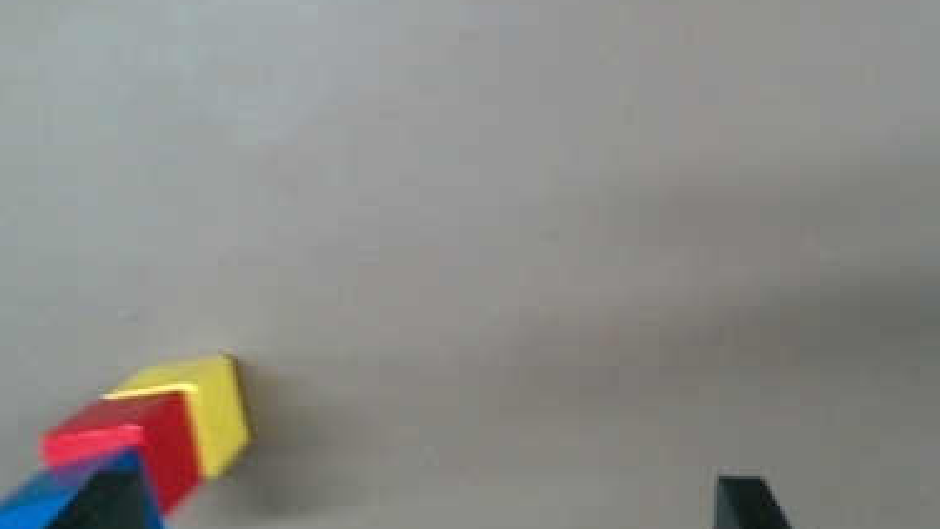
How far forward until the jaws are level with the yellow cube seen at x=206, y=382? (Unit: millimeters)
To be level with the yellow cube seen at x=206, y=382, the gripper must still advance 319 mm.
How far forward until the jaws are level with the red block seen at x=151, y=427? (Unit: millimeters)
To be level with the red block seen at x=151, y=427, the gripper must still advance 265 mm.
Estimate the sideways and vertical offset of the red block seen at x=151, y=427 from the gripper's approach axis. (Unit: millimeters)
Aligning the claw with the red block seen at x=151, y=427 in gripper coordinates takes 146 mm to the left and 97 mm down.
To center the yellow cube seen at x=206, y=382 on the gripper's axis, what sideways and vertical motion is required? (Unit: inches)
The in-plane displacement from the gripper axis to the yellow cube seen at x=206, y=382 amounts to 5.4 in to the left and 3.8 in down.
